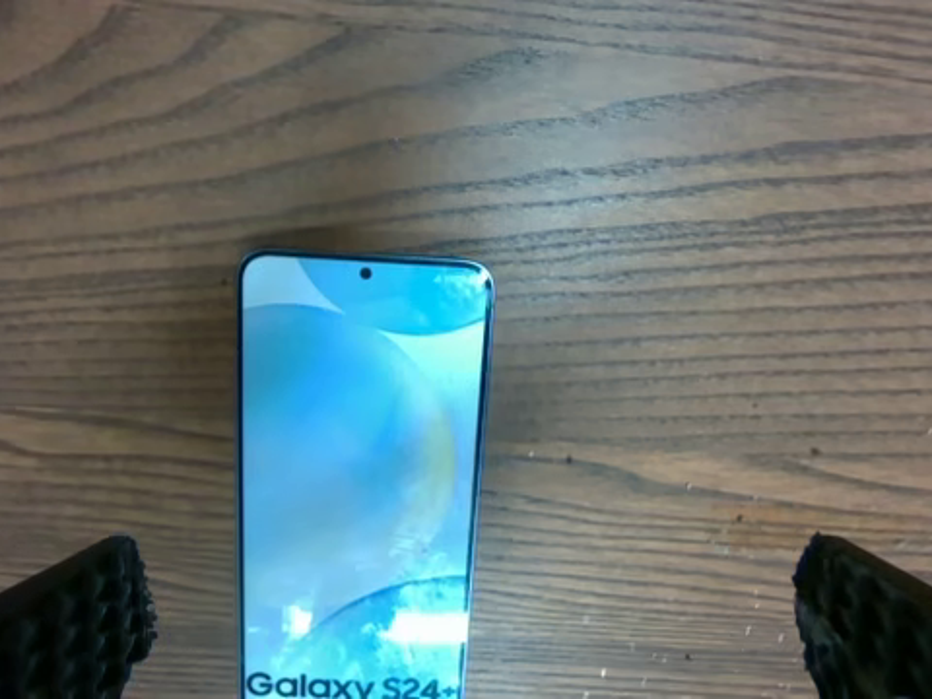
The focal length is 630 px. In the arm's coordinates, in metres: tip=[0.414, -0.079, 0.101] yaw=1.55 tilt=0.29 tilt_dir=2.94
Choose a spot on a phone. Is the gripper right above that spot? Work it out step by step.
Phone: pixel (366, 329)
Going straight down, the gripper lands at: (431, 404)
Offset right in the image ≈ -0.019 m
Offset up in the image ≈ 0.024 m
Image right, in the arm's axes = (cos(yaw), sin(yaw)) = (cos(1.55), sin(1.55)) = (0.021, 1.000)
Image up, in the arm's axes = (-sin(yaw), cos(yaw)) = (-1.000, 0.021)
Move = offset right × image right + offset up × image up = -0.019 × (0.021, 1.000) + 0.024 × (-1.000, 0.021) = (-0.024, -0.018) m
New position = tip + move = (0.414, -0.079) + (-0.024, -0.018) = (0.390, -0.097) m
Length of the move = √((-0.024)² + (-0.018)²) = 0.030 m
Lined up (within 0.02 m)? 0.030 ≥ 0.02, so no
